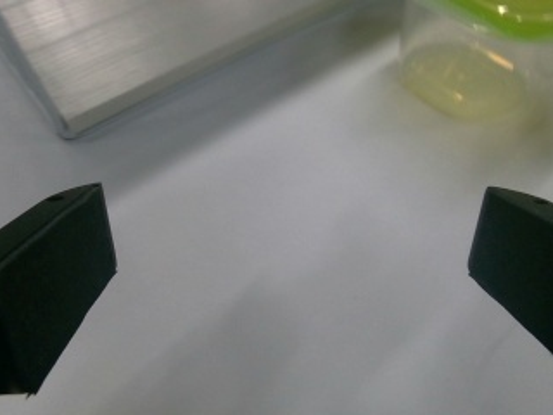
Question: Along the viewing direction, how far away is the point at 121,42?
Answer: I'd say 21.2cm.

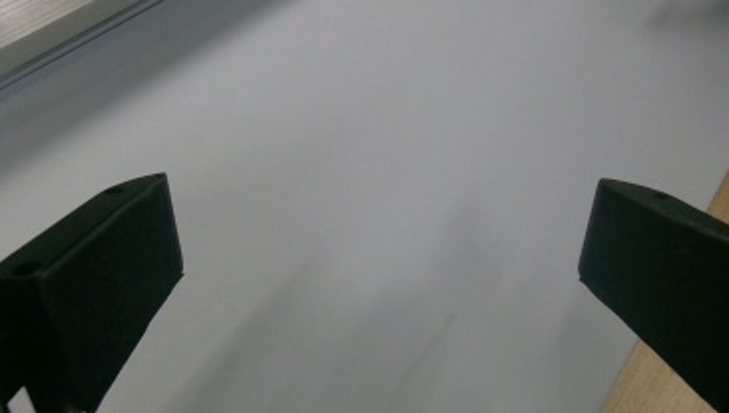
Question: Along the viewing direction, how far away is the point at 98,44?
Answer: I'd say 18.8cm.

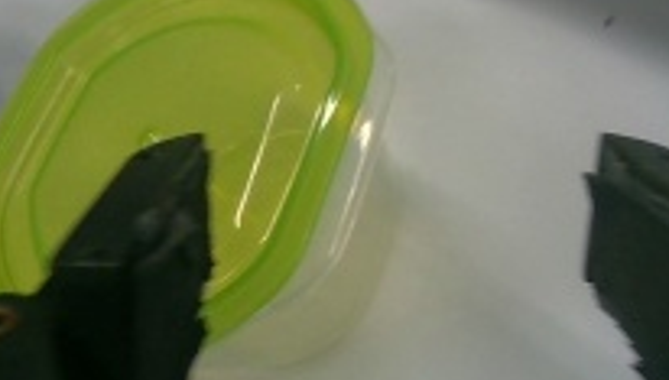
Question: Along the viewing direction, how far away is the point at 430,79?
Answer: I'd say 20.5cm.

